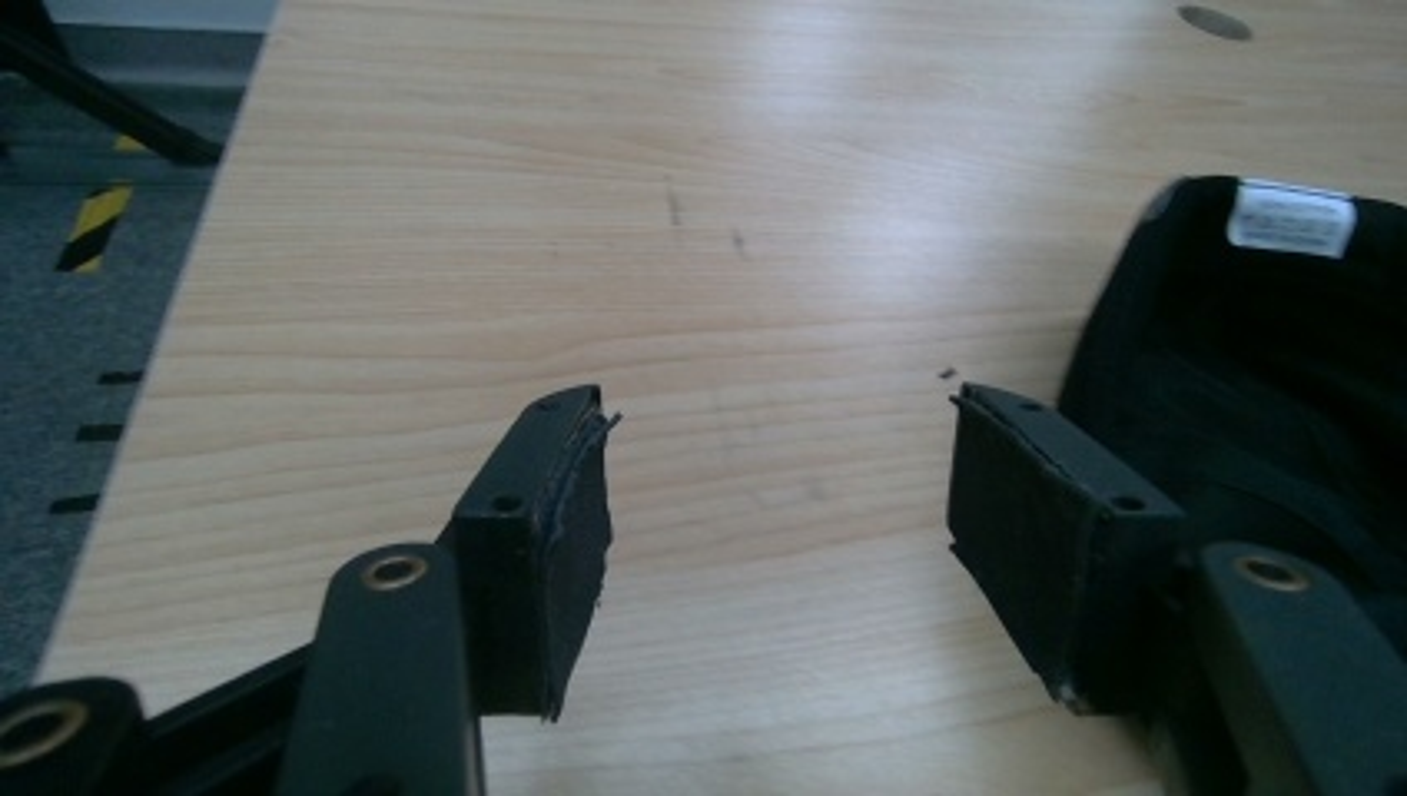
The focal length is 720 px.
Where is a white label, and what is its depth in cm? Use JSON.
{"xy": [1292, 213], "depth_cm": 21.2}
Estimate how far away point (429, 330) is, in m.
0.207
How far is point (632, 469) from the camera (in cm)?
18.7
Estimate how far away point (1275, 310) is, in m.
0.232
